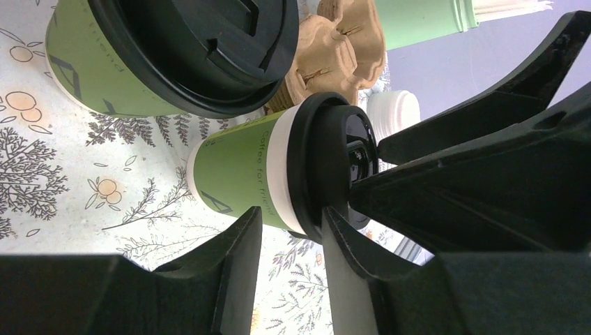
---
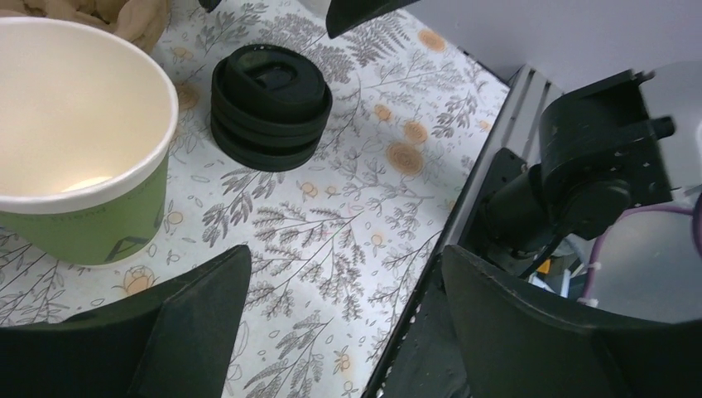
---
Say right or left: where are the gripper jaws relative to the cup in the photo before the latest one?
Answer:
right
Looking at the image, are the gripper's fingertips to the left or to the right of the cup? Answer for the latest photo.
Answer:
right
